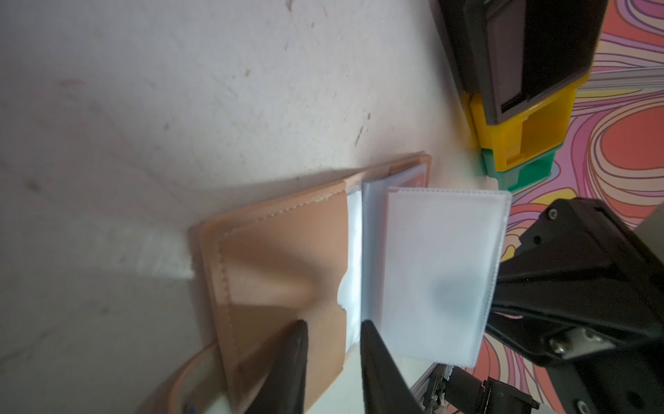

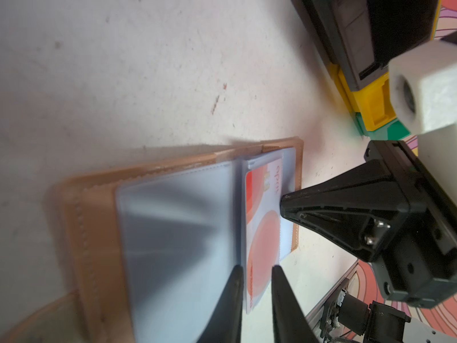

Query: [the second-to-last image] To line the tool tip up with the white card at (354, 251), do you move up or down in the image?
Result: Go up.
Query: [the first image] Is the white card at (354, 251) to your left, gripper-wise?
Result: no
